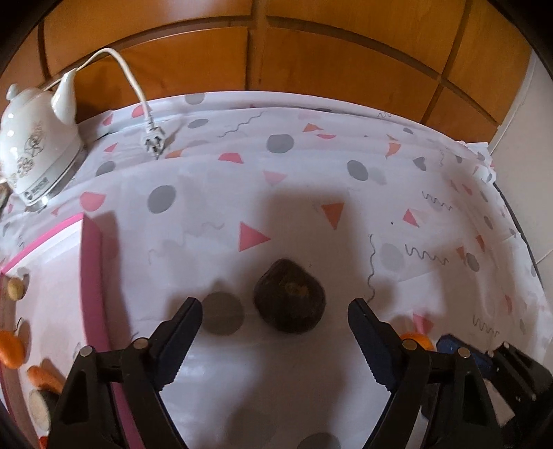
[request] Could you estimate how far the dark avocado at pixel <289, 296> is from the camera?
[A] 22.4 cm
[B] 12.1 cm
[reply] B
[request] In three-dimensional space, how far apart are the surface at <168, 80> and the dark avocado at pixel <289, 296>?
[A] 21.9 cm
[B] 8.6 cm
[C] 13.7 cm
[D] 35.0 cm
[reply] D
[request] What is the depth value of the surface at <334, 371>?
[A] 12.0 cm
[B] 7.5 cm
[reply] A
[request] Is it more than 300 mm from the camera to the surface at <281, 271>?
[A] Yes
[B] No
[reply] B
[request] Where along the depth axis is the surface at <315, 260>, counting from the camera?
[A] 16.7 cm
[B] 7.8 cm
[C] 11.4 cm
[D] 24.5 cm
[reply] A
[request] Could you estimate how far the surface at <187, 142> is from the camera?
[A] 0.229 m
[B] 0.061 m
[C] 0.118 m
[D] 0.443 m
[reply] A
